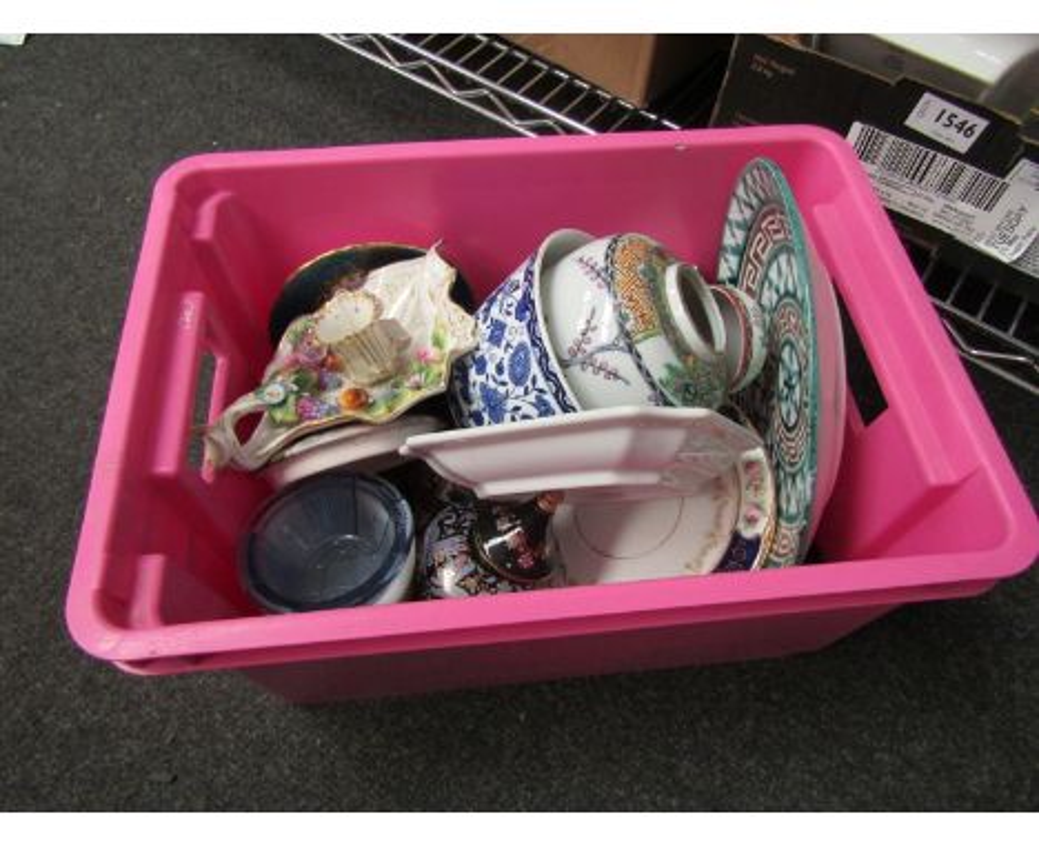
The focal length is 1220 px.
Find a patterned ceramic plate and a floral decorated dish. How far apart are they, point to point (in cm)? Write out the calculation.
Patterned ceramic plate: at (789, 342), depth ≈ 71.7 cm
Floral decorated dish: at (351, 360), depth ≈ 71.8 cm
Gap in the image plane ≈ 25.8 cm
Depth gap = 71.8 - 71.7 = 0.1 cm
Straight-line distance = sqrt(gap in the image plane^2 + depth gap^2) = sqrt(25.8^2 + 0.1^2) = 25.8 cm
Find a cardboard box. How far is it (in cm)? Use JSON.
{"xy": [624, 58], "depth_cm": 93.0}
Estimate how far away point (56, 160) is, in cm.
112.2
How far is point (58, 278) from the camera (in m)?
1.05
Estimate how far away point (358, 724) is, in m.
0.84
